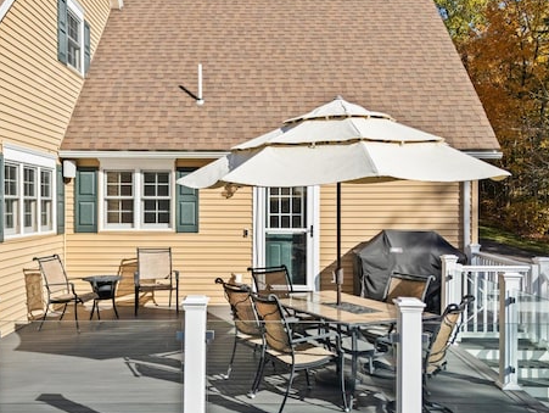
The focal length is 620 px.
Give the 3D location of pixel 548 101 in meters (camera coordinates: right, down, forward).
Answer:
(9.67, -3.69, 22.30)

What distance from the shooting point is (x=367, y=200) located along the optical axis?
10525 millimetres

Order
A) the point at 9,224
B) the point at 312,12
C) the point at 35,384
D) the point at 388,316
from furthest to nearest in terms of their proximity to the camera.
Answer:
the point at 312,12
the point at 9,224
the point at 388,316
the point at 35,384

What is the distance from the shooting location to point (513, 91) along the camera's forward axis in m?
24.0

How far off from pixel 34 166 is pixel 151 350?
210 inches

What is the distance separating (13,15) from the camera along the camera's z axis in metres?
7.92

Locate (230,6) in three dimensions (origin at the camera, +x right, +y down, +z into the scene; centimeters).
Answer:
(-95, -432, 1336)

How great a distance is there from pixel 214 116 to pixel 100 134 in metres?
1.99

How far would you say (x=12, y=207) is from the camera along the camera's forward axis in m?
8.28

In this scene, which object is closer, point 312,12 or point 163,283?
point 163,283

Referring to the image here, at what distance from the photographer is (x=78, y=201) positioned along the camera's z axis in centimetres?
1021

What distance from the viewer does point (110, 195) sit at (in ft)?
34.4

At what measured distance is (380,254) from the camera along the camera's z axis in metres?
9.58

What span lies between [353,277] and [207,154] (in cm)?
318

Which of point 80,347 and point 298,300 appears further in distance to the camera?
point 298,300

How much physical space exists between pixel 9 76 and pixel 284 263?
5167mm

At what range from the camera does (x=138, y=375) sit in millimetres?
4440

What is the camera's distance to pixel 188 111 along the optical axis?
1083cm

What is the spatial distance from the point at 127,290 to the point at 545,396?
712 cm

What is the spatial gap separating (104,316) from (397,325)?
21.2 ft

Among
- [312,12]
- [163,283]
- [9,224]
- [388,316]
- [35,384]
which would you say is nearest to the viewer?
[35,384]

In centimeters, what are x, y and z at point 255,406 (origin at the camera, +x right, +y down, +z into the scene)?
(-14, 147, 450)
